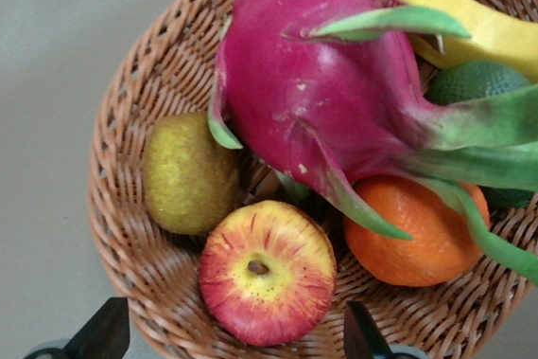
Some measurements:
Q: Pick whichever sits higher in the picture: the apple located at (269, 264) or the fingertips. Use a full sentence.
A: The apple located at (269, 264) is higher in the picture.
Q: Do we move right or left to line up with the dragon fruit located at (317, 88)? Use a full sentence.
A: To center on the dragon fruit located at (317, 88), the arm must translate right.
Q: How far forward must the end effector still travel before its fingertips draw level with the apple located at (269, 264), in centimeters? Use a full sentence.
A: Along the tool axis, the apple located at (269, 264) sits beyond the tool tip by 1.6 centimeters.
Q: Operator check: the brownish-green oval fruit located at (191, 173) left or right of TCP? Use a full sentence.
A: The side of the gripper that the brownish-green oval fruit located at (191, 173) is on is the left.
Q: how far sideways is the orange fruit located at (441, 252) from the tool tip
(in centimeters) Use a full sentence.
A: Measured sideways from the fingers, the position of the orange fruit located at (441, 252) is 9.6 centimeters right.
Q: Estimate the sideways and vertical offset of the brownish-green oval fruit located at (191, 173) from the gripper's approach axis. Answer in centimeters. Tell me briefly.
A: Move 2.4 centimeters left and 6.5 centimeters up.
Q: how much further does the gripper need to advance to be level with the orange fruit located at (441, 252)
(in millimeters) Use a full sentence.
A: Along the tool axis, the orange fruit located at (441, 252) sits beyond the tool tip by 11 millimeters.
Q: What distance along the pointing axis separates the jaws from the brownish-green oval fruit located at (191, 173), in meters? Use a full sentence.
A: Counting only the direction the gripper points, the brownish-green oval fruit located at (191, 173) is ahead of the jaw tips by 0.026 meters.
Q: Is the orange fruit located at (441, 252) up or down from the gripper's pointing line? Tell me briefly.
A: The gripper should go up.
